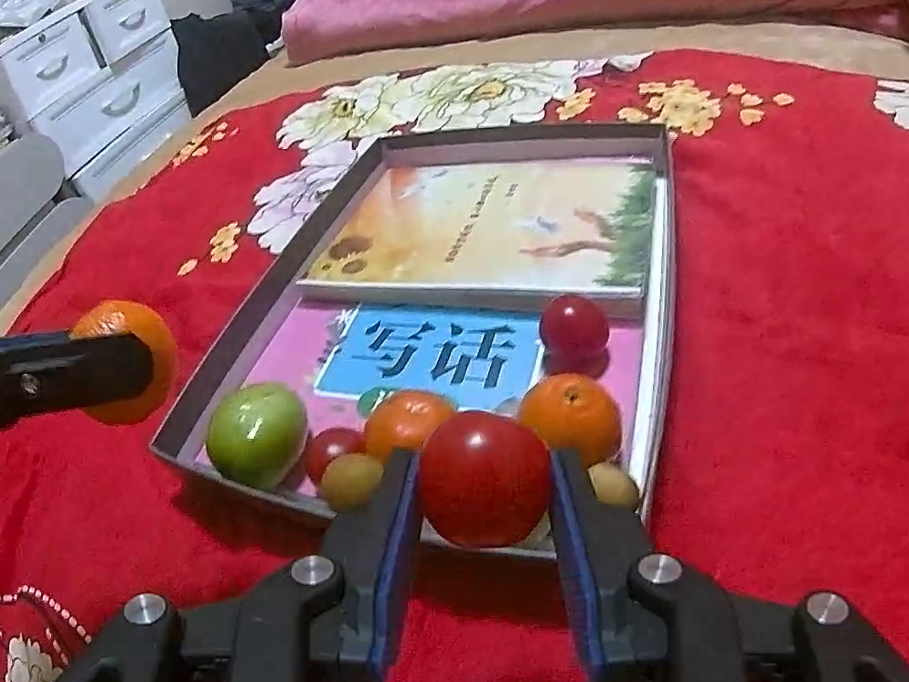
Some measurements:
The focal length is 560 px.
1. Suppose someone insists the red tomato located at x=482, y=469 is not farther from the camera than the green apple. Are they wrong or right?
Right.
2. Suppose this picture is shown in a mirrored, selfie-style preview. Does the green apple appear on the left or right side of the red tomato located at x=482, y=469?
Right.
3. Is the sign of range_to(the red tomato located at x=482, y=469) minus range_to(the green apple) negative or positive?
Negative.
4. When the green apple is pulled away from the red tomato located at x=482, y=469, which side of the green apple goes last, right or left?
Right.
